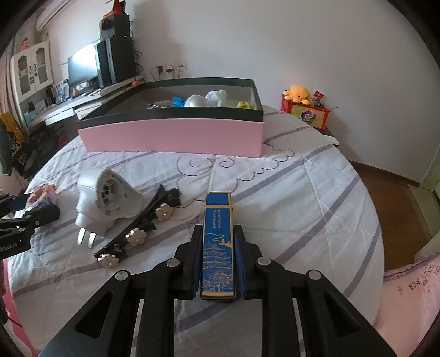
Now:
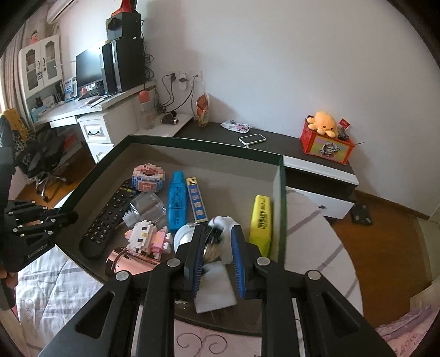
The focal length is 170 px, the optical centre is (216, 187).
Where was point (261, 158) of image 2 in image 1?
[239, 83]
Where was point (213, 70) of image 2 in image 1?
[196, 59]
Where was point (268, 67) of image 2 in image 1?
[244, 52]
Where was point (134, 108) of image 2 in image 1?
hidden
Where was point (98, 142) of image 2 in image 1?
hidden
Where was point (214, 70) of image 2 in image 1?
[197, 60]
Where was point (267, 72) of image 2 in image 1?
[244, 57]
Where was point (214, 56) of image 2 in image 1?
[197, 48]
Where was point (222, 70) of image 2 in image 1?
[204, 59]
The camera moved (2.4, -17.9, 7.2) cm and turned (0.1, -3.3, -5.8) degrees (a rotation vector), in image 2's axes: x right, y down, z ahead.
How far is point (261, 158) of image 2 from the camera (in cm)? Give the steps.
In image 1: (239, 83)
Lens distortion: too large to triangulate
Depth ≈ 24.6 cm
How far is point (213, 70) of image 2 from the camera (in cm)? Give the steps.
In image 1: (196, 59)
Lens distortion: too large to triangulate
Depth ≈ 88.8 cm
